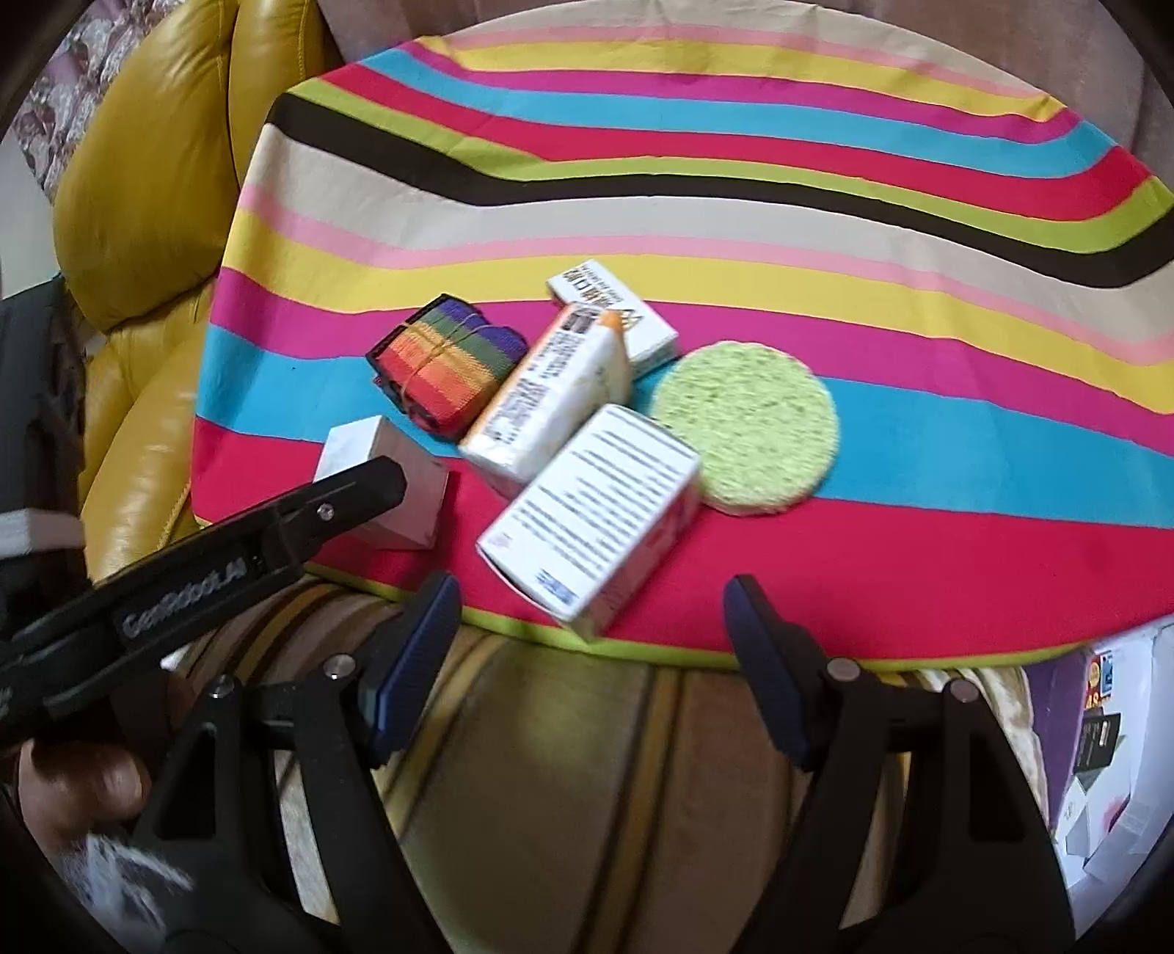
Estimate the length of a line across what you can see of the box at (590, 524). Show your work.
Real span ≈ 6.8 cm
Endpoints: (529, 600), (666, 431)
Span in pixels = sqrt((666 - 529)^2 + (600 - 431)^2) = 218 px
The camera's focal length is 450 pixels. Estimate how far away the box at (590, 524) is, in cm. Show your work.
Depth = focal length * real span / span in pixels = 450 * 6.8 / 218 = 14.0 cm
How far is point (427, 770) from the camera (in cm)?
10.0
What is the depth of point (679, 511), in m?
0.147
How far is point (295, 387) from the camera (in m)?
0.253
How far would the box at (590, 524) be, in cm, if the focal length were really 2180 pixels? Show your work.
Depth = focal length * real span / span in pixels = 2180 * 6.8 / 218 = 68.0 cm
